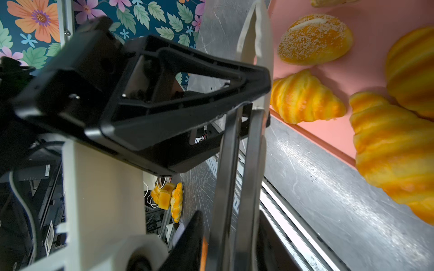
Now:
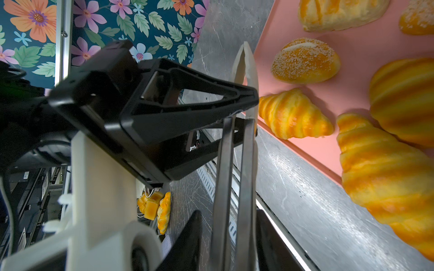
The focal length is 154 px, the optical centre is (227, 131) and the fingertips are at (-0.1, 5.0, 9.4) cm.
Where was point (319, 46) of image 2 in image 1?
[329, 22]
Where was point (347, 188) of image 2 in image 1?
[361, 170]
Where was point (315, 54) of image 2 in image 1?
[325, 30]
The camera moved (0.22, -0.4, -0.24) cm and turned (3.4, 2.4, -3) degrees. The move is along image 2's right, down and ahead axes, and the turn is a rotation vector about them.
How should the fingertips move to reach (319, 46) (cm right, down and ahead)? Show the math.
In image 1: (329, 22)
Lens distortion: small
Corrected for the turn = (329, 22) rotated by (-3.4, -2.4, 3) degrees = (321, 43)
Disparity in y = 43 - 46 = -3 px, too small to triangulate
Estimated depth ≈ 22.5 cm
Right of the camera ≈ 13.5 cm
Down from the camera ≈ -11.6 cm
From the fingertips = (right, down, depth) - fingertips = (13.5, -11.6, 22.5) - (-0.1, 5.0, 9.4) = (13.6, -16.6, 13.1) cm
Between the fingers? no
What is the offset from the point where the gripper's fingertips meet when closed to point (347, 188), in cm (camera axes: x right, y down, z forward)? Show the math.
In image 1: (361, 170)
Lens distortion: small
Corrected for the turn = (361, 170) rotated by (-3.4, -2.4, 3) degrees = (350, 185)
Disparity in x = 350 - 347 = 3 px, too small to triangulate
Estimated depth ≈ 18.6 cm
Right of the camera ≈ 14.6 cm
Down from the camera ≈ 6.6 cm
From the fingertips = (right, down, depth) - fingertips = (14.6, 6.6, 18.6) - (-0.1, 5.0, 9.4) = (14.7, 1.6, 9.2) cm
Between the fingers? no
